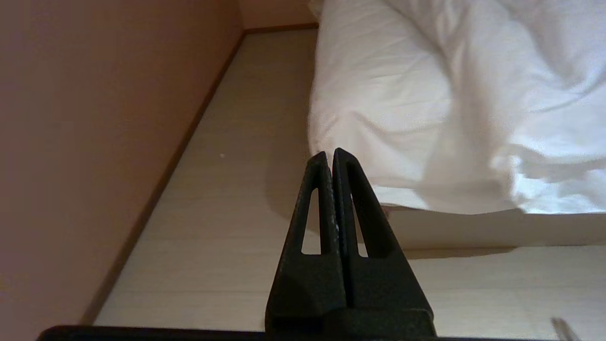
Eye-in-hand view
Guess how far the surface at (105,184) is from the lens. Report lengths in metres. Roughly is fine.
0.99 m.

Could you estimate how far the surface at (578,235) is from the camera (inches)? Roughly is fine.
36 in from the camera.

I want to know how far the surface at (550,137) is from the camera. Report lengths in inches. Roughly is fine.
Close to 18 in.

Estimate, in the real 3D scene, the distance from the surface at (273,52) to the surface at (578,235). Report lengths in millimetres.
That's roughly 2047 mm.

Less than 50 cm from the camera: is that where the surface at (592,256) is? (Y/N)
N

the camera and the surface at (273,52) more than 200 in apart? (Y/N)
N

